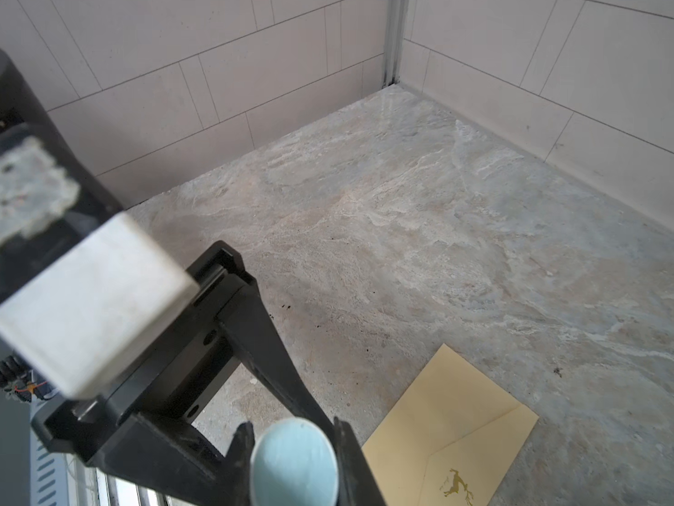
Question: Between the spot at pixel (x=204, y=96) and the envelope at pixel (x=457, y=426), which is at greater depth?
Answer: the spot at pixel (x=204, y=96)

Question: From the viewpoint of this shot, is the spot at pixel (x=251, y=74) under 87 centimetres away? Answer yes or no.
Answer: yes

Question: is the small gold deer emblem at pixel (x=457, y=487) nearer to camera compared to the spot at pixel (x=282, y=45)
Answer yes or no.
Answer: yes

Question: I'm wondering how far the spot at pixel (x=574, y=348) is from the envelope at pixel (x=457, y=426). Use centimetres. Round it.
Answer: 17 centimetres

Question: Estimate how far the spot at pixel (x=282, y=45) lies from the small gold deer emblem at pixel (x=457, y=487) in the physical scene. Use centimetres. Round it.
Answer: 72 centimetres

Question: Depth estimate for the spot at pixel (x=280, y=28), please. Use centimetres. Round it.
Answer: 61 centimetres

